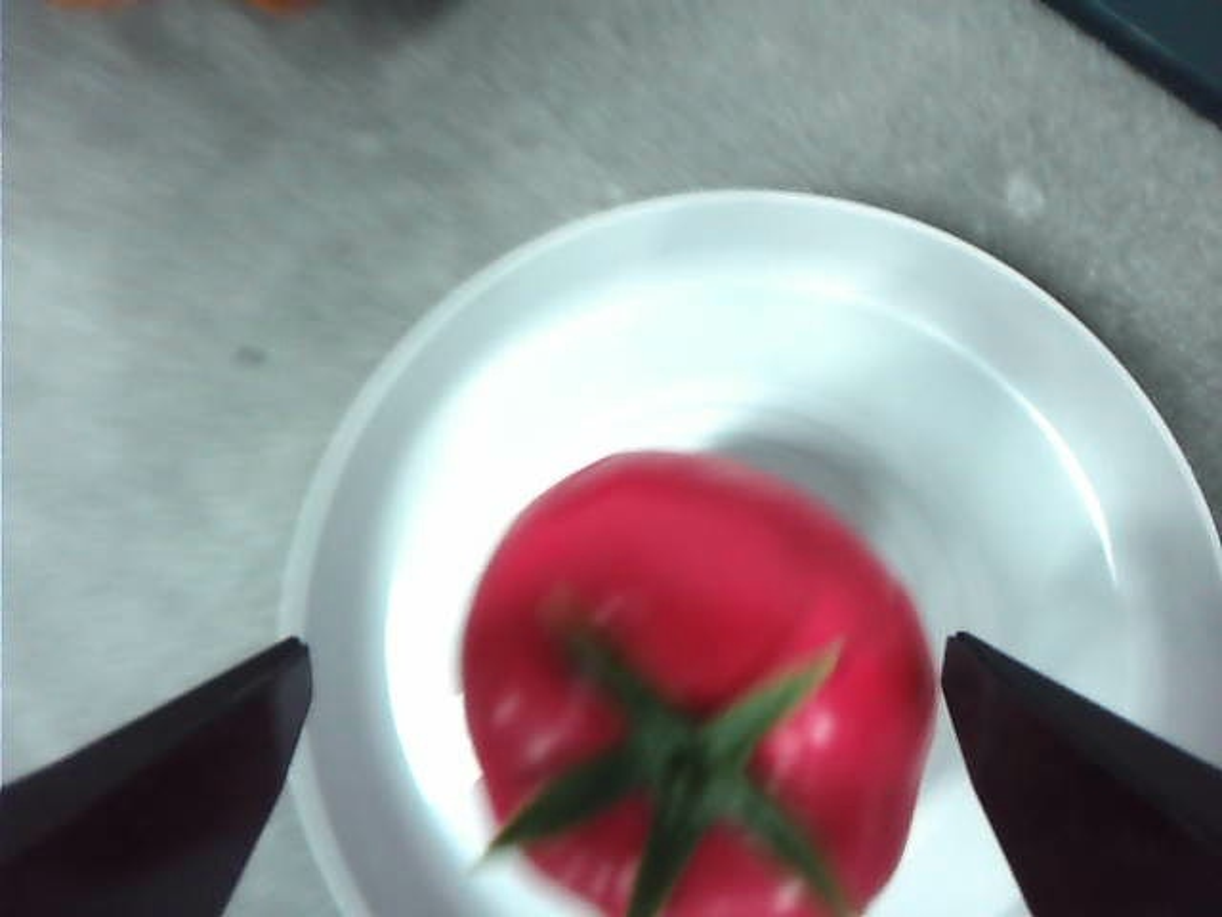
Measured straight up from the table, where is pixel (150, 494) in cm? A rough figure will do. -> Its height is 0 cm.
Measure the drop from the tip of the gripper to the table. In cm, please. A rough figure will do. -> The drop is 7 cm.
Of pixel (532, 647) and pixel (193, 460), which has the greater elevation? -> Pixel (532, 647) is higher.
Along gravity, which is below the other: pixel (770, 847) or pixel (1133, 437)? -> It's pixel (1133, 437).
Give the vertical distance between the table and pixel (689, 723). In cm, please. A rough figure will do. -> It's 7 cm up.
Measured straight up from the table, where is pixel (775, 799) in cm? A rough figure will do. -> Its height is 7 cm.
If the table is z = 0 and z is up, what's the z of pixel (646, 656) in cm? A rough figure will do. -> It's 7 cm up.
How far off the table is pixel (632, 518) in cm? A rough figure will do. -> Its height is 7 cm.
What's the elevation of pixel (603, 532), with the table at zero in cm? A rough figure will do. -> It's 7 cm up.
